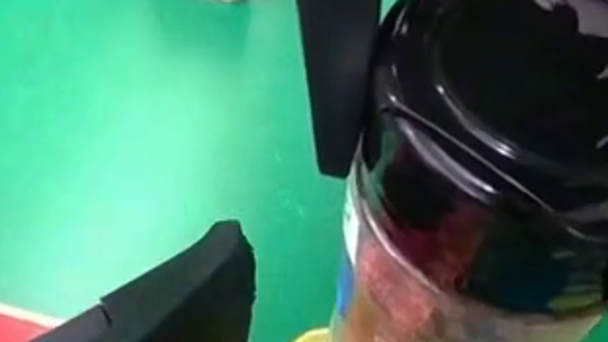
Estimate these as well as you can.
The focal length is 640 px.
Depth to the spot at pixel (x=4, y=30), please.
~14 inches
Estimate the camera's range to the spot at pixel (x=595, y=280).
~3 inches
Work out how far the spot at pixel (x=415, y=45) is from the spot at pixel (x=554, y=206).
~1 inch
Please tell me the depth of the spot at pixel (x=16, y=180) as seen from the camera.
~13 inches
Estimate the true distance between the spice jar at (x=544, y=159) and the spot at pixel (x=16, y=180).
~12 inches
